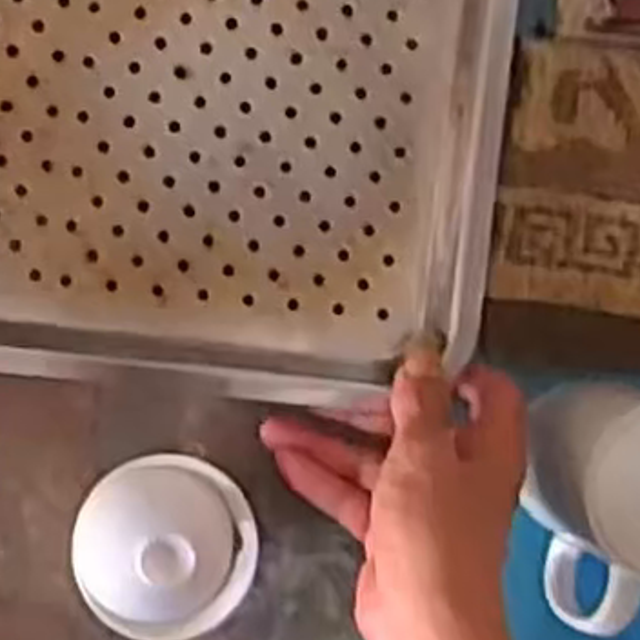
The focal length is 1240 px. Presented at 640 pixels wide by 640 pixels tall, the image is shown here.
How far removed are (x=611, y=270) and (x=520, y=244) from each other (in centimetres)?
4.5

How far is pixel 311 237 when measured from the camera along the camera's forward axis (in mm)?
576

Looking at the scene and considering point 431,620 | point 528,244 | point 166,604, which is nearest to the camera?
point 431,620

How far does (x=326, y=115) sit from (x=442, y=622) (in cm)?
23.2

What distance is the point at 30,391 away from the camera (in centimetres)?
58.3

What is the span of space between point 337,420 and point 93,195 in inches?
6.03

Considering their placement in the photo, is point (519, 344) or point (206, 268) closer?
point (206, 268)

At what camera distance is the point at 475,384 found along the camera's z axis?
0.576 m

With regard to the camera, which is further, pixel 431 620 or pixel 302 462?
pixel 302 462

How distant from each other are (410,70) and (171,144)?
0.115 meters

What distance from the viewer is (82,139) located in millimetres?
553

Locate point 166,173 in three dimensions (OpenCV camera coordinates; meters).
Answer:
(-0.070, -0.067, 0.561)

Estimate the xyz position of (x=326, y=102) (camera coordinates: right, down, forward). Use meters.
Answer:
(0.002, -0.100, 0.576)

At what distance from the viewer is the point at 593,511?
1.776 ft

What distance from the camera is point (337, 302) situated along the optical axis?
1.897ft

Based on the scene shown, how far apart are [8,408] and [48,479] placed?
0.127 feet

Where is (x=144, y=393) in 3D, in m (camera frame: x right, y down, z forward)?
(-0.084, 0.036, 0.594)

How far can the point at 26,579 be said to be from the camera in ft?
1.899

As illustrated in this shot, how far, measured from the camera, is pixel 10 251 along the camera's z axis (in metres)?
0.549

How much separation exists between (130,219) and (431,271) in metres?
0.140

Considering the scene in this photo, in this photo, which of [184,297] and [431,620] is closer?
[431,620]

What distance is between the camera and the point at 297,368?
582 mm

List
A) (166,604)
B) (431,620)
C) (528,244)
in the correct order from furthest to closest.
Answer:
(528,244) > (166,604) > (431,620)
